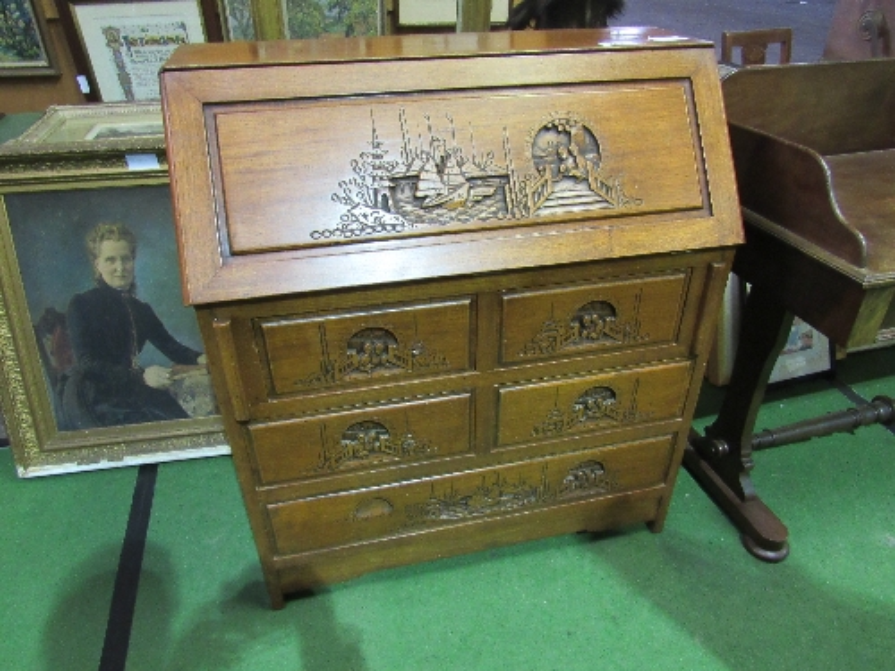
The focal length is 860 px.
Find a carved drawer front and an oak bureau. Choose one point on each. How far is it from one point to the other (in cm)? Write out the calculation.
Carved drawer front: at (466, 494), depth ≈ 151.5 cm
Oak bureau: at (451, 281), depth ≈ 125.0 cm
Difference in the image plane ≈ 36.0 cm
Depth difference = 151.5 - 125.0 = 26.5 cm
Total distance = sqrt(difference in the image plane^2 + depth difference^2) = sqrt(36.0^2 + 26.5^2) = 44.7 cm
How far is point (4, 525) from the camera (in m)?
1.73
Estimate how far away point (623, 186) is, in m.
1.30
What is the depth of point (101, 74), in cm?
199.4
